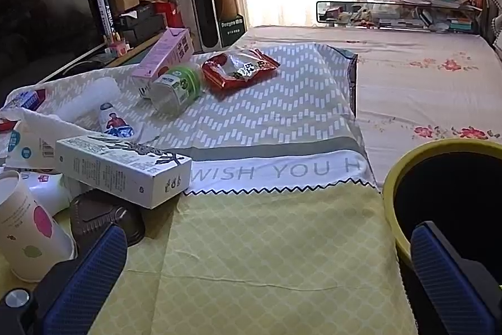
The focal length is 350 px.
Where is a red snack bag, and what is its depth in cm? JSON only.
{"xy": [229, 70], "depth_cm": 49.6}
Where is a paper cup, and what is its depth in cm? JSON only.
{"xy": [33, 242], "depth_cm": 21.9}
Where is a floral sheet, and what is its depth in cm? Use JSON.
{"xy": [425, 85], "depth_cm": 154.7}
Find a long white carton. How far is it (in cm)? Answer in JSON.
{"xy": [141, 174], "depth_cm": 25.6}
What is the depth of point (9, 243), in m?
0.208
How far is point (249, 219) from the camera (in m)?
0.286
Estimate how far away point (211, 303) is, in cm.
22.0
